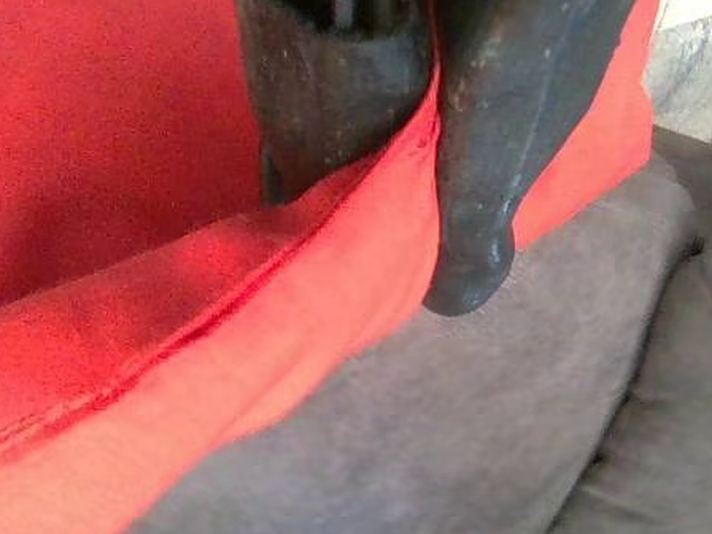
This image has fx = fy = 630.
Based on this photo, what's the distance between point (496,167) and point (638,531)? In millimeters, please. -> 501 mm
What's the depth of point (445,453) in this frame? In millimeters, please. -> 441 mm
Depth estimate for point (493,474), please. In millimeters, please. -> 465 mm
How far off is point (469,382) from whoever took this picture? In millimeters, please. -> 419 mm
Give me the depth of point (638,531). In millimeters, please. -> 470 mm
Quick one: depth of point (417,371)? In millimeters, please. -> 406 mm
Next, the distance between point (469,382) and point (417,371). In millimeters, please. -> 40 mm
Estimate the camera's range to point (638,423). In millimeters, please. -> 453 mm
